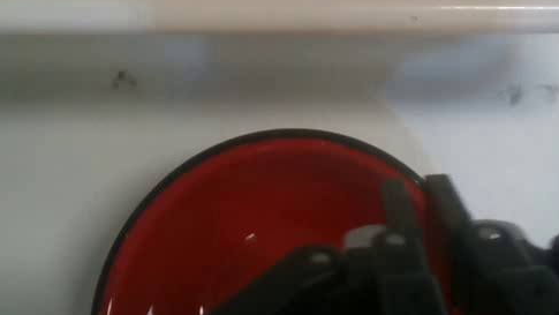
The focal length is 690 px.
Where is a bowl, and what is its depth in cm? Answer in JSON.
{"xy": [247, 249], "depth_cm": 31.6}
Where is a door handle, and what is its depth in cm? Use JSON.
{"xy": [294, 5], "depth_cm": 22.5}
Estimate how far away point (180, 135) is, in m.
0.340
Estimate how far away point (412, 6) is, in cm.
22.8
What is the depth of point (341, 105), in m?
0.351
